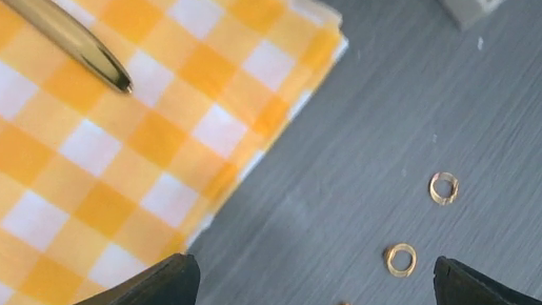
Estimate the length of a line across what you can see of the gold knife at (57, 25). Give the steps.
Actual size ≈ 1.7 cm
Edge pixels: (48, 38), (67, 14)
Size in the image = √((67 - 48)² + (38 - 14)²) = 31 px
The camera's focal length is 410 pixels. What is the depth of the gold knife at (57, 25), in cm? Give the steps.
Depth = focal length · actual size / size in the image = 410 · 1.7 / 31 = 22.5 cm
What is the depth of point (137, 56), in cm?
23.8
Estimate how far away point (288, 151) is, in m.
0.267
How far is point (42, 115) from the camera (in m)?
0.225
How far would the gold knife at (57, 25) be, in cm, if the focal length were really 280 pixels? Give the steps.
Depth = focal length · actual size / size in the image = 280 · 1.7 / 31 = 15.4 cm
